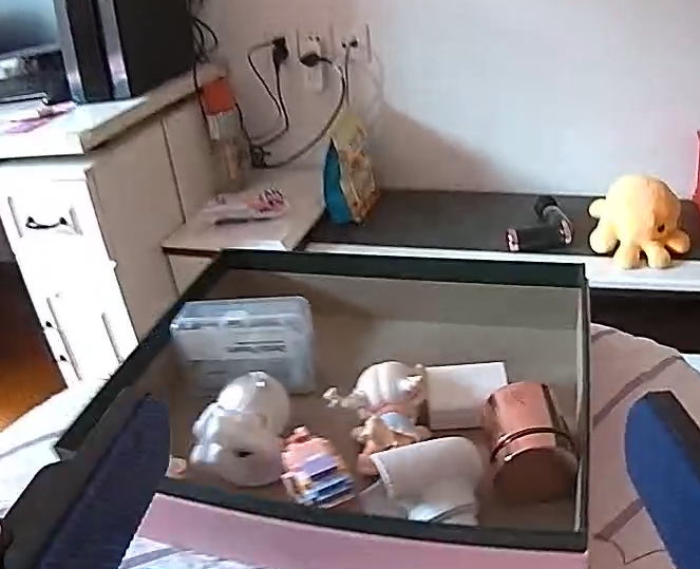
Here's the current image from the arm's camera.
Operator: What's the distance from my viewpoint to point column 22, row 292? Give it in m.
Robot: 2.094 m.
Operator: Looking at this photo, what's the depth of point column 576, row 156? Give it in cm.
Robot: 135.2 cm.
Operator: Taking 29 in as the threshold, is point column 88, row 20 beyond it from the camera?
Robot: Yes.
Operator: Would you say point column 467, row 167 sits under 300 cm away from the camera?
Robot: Yes.
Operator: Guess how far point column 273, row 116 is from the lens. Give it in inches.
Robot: 59.3 in.
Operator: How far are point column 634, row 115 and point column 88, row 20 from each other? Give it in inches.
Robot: 45.8 in.
